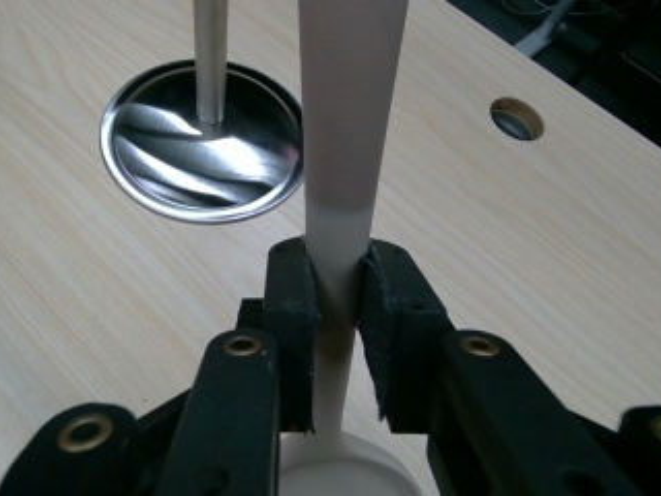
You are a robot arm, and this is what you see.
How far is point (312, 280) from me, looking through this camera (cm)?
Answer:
8.8
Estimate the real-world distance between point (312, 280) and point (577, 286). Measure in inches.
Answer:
11.7
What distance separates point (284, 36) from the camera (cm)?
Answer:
38.3
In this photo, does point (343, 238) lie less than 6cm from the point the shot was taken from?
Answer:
no
